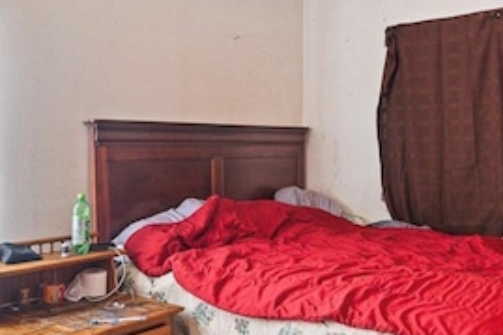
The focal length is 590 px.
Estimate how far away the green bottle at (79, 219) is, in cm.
254.7
